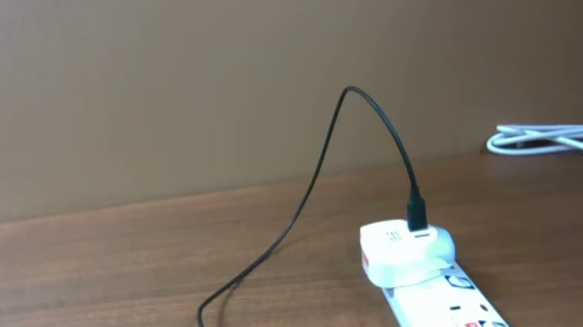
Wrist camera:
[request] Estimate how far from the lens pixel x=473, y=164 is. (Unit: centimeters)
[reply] I'd estimate 60.2cm.
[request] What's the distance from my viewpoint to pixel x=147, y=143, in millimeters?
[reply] I'd estimate 595mm.
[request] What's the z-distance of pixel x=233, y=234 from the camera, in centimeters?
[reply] It's about 50.9cm away.
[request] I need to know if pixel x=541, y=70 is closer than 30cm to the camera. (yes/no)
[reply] No
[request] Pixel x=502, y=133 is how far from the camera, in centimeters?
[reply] Estimated at 62.5cm.
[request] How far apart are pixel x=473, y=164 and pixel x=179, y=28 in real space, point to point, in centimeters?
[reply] It's about 41.0cm.
